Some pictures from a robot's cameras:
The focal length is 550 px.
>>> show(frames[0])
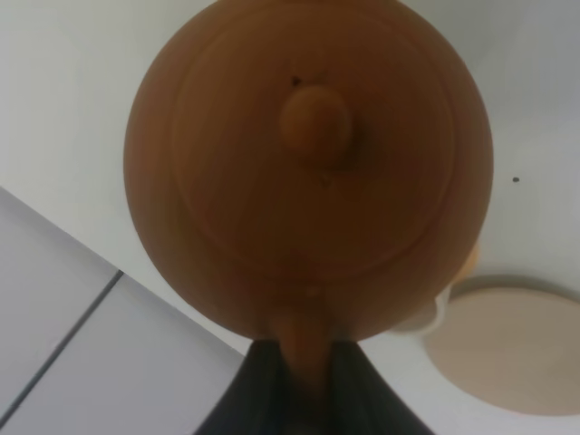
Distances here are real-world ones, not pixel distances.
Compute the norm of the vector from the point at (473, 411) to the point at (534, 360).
10.2 centimeters
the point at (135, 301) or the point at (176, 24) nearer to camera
the point at (176, 24)
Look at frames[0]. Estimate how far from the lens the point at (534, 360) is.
30.7 centimeters
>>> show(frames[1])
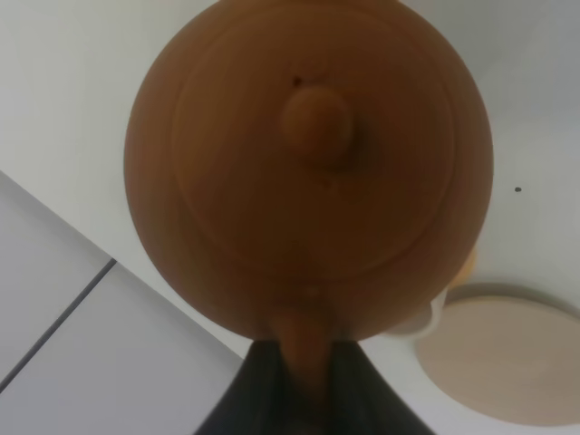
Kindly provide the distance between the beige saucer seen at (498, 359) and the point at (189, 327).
22.4 centimeters
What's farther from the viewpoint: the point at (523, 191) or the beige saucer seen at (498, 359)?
the beige saucer seen at (498, 359)
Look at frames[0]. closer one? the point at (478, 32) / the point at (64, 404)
the point at (478, 32)
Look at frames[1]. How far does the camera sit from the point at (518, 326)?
29.1 centimeters
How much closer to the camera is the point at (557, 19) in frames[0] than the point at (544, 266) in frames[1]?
8.2 centimeters
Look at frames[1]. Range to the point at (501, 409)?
33.4 centimeters
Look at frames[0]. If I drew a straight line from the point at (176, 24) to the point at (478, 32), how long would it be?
13.0 centimeters
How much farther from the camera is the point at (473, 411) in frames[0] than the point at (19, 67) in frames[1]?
7.5 centimeters
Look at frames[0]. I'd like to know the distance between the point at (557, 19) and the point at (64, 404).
37.9 centimeters
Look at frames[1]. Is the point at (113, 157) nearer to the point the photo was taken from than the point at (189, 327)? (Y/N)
Y
